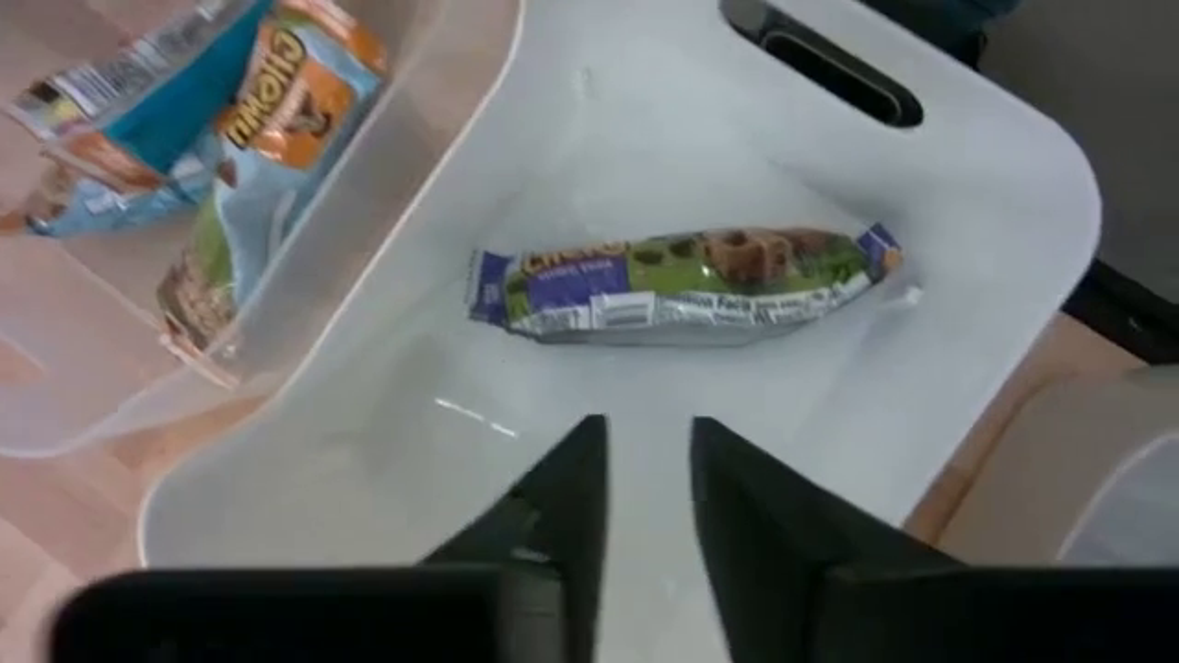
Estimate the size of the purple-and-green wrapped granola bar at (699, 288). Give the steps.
Real size ≈ 12.9 cm
Endpoints: (471, 305), (885, 275)
Size in pixels = √((885 - 471)² + (305 - 275)²) = 415 px
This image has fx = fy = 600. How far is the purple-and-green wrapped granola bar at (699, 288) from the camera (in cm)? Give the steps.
Distance = focal length · real size / size in pixels = 600 · 12.9 / 415 = 18.7 cm
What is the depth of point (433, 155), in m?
0.181
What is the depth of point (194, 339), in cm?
20.1
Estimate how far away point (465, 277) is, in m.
0.206
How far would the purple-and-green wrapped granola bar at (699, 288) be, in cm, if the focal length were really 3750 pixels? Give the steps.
Distance = focal length · real size / size in pixels = 3750 · 12.9 / 415 = 116.6 cm
